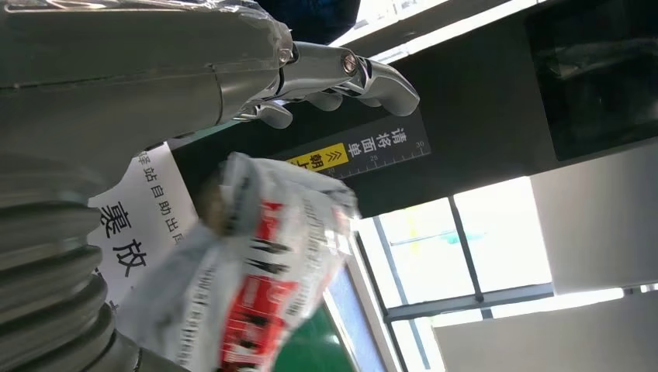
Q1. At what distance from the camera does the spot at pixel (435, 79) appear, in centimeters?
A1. About 32.4 cm.

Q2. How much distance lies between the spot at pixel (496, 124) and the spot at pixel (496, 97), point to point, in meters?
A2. About 0.025 m.

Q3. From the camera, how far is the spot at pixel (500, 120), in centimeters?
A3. About 31.7 cm.

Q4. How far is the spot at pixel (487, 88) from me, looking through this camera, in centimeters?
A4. About 31.4 cm.

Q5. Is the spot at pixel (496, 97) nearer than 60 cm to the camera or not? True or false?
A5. True.

